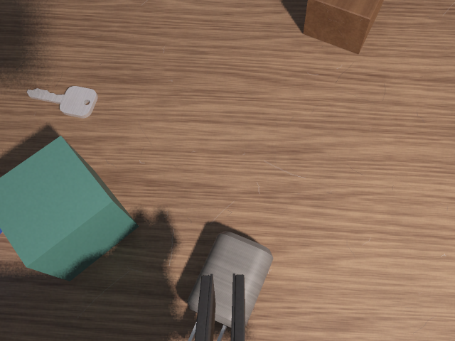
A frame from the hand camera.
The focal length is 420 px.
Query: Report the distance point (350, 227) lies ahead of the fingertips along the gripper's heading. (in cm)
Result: Roughly 7.4cm ahead of the tips.
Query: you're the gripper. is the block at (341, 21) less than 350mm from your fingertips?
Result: Yep
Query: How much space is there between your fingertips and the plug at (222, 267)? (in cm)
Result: It's 5.6cm.
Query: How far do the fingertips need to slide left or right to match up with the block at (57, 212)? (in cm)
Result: It's 7.9cm left.
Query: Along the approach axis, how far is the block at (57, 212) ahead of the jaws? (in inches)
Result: Around 2.0in to go.
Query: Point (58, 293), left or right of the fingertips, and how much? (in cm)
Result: 9.3cm left.
